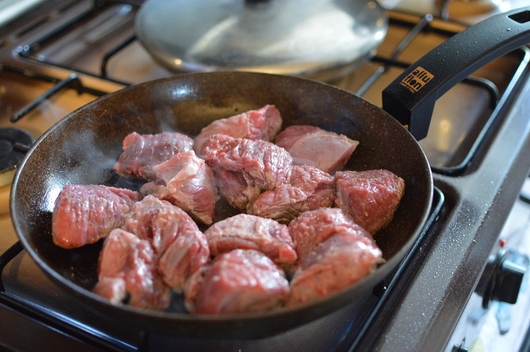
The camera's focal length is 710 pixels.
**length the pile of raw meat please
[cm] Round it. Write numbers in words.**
twenty-four centimetres

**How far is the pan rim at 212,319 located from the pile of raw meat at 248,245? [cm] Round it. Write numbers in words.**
nine centimetres

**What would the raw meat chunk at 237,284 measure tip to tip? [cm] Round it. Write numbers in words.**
six centimetres

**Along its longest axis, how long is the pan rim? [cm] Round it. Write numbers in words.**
twenty-three centimetres

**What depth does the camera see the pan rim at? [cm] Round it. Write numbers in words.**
thirty-nine centimetres

